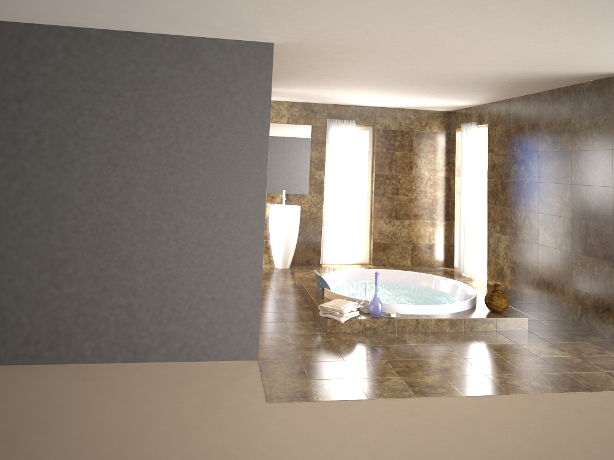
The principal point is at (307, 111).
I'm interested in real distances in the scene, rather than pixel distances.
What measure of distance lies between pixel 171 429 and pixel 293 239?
4.66 m

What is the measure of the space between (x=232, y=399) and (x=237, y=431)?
1.31 ft

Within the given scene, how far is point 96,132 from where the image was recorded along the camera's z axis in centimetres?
395

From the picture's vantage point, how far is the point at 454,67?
4.94 meters

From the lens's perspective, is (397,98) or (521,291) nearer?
(521,291)

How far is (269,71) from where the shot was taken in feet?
13.9

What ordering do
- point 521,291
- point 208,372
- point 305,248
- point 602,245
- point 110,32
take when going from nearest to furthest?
point 208,372
point 110,32
point 602,245
point 521,291
point 305,248

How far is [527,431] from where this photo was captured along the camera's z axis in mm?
3063

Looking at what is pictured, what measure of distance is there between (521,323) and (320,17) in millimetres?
3704

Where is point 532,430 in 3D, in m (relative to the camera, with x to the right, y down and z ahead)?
(1.34, 1.90, 3.07)

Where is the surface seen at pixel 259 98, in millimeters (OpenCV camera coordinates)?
(-386, -101, 4192)

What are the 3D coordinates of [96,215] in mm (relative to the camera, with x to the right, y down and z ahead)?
(-1580, 786, 3896)

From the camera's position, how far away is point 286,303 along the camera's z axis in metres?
5.64

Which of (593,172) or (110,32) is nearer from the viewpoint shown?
(110,32)

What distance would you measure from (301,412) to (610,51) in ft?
11.4

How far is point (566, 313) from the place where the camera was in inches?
216

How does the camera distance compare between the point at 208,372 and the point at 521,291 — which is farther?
the point at 521,291

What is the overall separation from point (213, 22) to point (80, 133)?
1345 mm

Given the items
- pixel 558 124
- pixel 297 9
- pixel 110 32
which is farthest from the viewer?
pixel 558 124

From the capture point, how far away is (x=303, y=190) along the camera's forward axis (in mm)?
8007

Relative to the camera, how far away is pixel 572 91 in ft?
18.4

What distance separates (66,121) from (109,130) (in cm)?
32

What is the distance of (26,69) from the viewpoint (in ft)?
12.8
